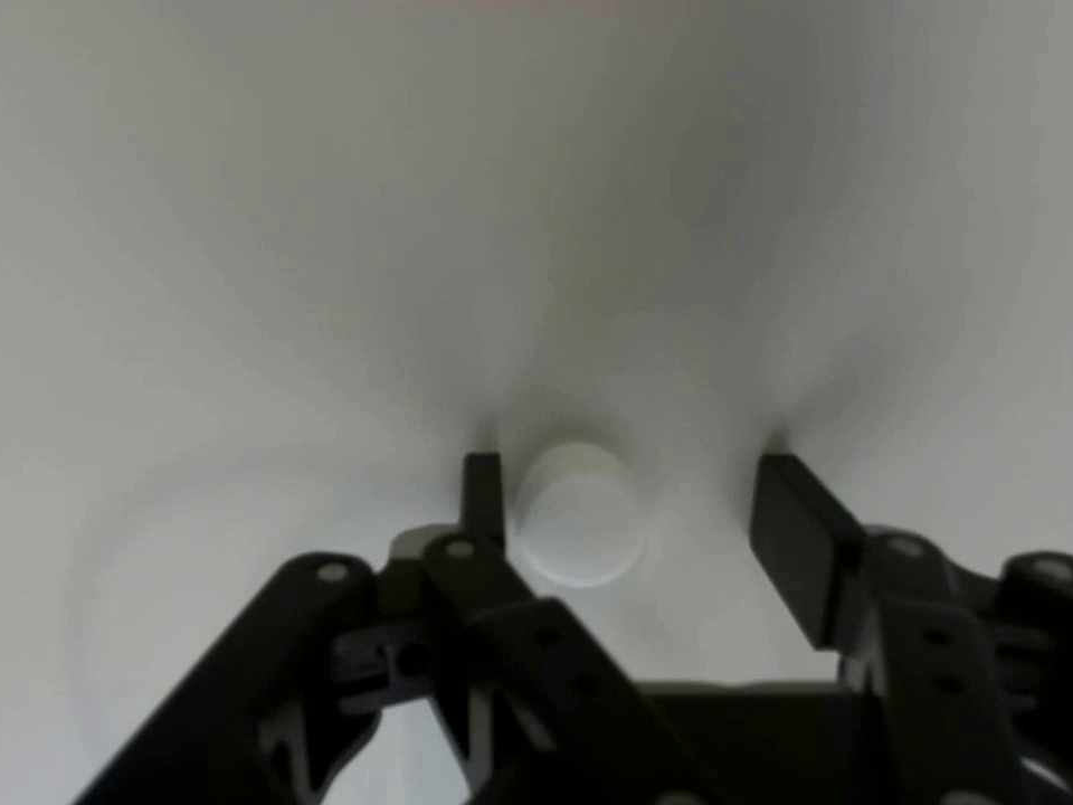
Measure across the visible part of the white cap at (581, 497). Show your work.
Actual span ≈ 3.0 cm
Opposite edges: (581, 442), (581, 587)
Apparent span = 587 − 442 = 145 px
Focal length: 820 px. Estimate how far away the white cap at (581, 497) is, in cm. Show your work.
Depth = focal length × actual span ÷ apparent span = 820 × 3.0 ÷ 145 = 17.0 cm
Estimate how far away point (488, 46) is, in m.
0.14
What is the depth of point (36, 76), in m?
0.15
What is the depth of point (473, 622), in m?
0.10
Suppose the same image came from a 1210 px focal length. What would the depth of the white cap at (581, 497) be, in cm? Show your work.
Depth = focal length × actual span ÷ apparent span = 1210 × 3.0 ÷ 145 = 25.0 cm
